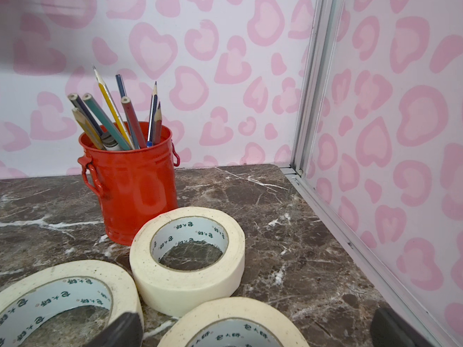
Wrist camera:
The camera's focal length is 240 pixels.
How much farther forward along the gripper's pointing direction is the red pen pot at (133, 188) than the fingertips?
about 0.161 metres
How far left/right must the TCP travel to sit in line with the red pen pot at (133, 188)?
left by 0.127 metres
